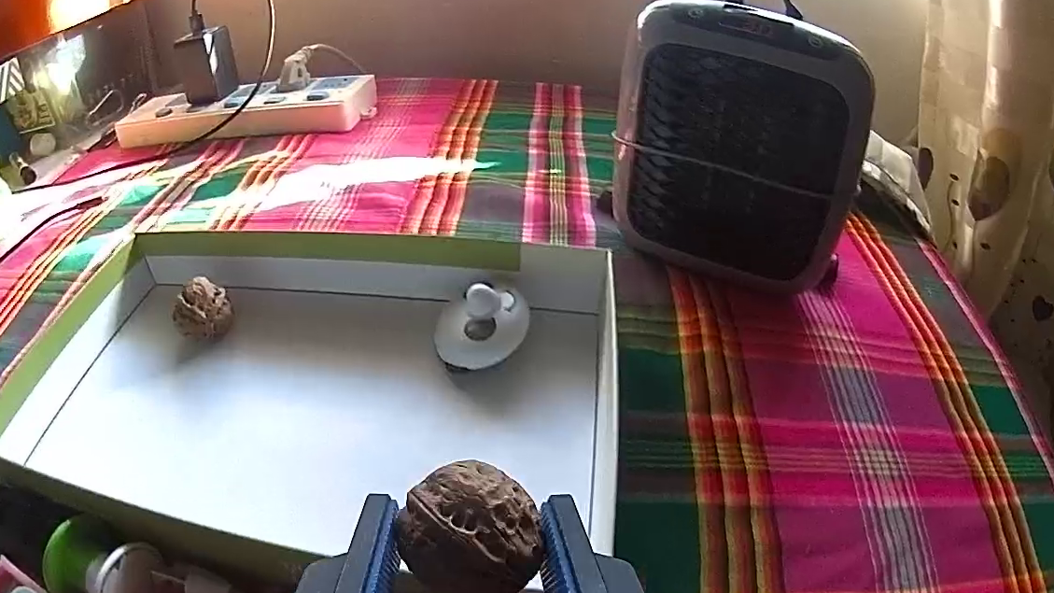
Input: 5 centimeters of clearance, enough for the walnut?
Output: yes
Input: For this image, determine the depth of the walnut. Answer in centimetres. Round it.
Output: The walnut has a depth from the camera of 10 centimeters.
